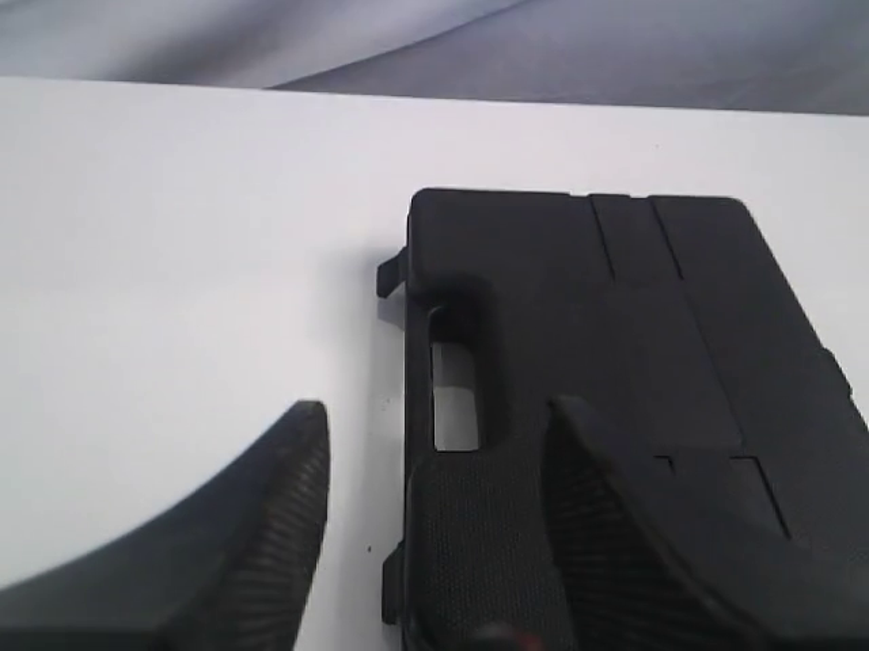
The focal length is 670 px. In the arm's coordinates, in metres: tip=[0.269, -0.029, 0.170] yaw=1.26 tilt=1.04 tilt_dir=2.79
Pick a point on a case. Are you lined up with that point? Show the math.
Case: at (637, 339)
Where the gripper would land if lowered straight down: below the image
Gap right in the image ≈ 0.115 m
Gap up in the image ≈ 0.146 m
Image right, in the arm's axes = (cos(yaw), sin(yaw)) = (cos(1.26), sin(1.26)) = (0.306, 0.952)
Image up, in the arm's axes = (-sin(yaw), cos(yaw)) = (-0.952, 0.306)
Move = gap right × image right + gap up × image up = 0.115 × (0.306, 0.952) + 0.146 × (-0.952, 0.306) = (-0.104, 0.154) m
New position = tip + move = (0.269, -0.029) + (-0.104, 0.154) = (0.165, 0.125) m
Length of the move = √((-0.104)² + 0.154²) = 0.186 m
Lined up (within 0.02 m)? 0.186 ≥ 0.02, so no
